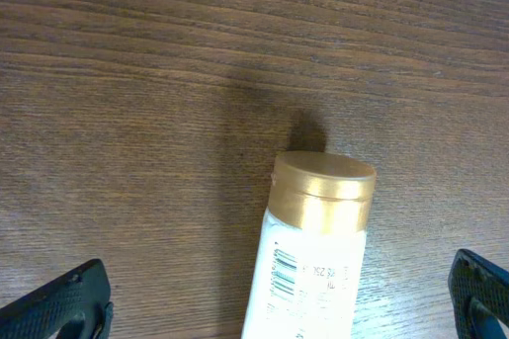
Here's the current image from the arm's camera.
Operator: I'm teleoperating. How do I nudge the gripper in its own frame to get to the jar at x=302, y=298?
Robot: Right: 1.5 cm, then down: 4.8 cm, then forward: 3.3 cm
